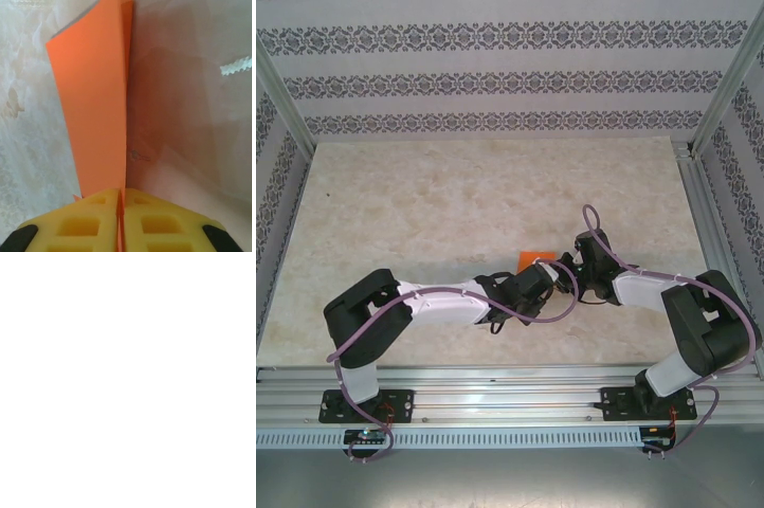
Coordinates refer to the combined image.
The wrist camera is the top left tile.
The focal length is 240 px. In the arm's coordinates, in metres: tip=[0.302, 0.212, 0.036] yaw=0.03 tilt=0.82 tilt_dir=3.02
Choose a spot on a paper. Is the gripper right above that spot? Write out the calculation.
Paper: pixel (95, 100)
Going straight down, the gripper lands at: (162, 172)
Error right in the picture: about -0.042 m
Error up in the picture: about 0.026 m
Picture right, in the arm's axes = (cos(yaw), sin(yaw)) = (cos(0.03), sin(0.03)) = (1.000, 0.030)
Picture up, in the arm's axes = (-sin(yaw), cos(yaw)) = (-0.030, 1.000)
Move = error right * picture right + error up * picture up = -0.042 * (1.000, 0.030) + 0.026 * (-0.030, 1.000) = (-0.043, 0.025) m
Target = tip + move = (0.302, 0.212) + (-0.043, 0.025) = (0.259, 0.237) m
Length of the move = sqrt((-0.043)^2 + 0.025^2) = 0.050 m
Lined up (within 0.02 m)? 0.050 >= 0.02, so no
